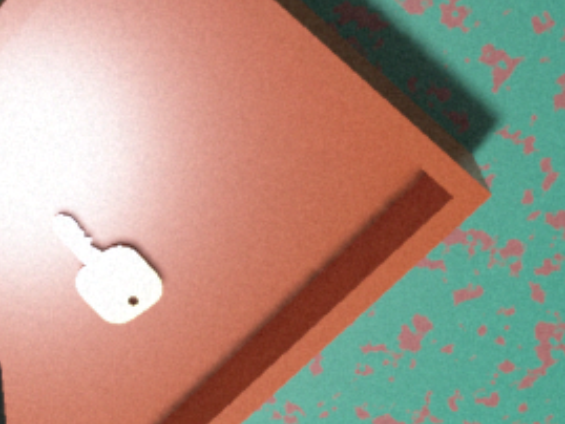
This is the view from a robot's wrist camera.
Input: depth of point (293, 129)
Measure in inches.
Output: 15.3 inches
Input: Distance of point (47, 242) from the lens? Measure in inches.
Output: 15.8 inches
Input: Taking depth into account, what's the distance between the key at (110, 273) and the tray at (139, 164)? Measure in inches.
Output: 1.5 inches
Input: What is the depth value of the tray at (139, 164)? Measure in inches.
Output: 15.4 inches
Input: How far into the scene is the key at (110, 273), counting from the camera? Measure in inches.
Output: 15.9 inches
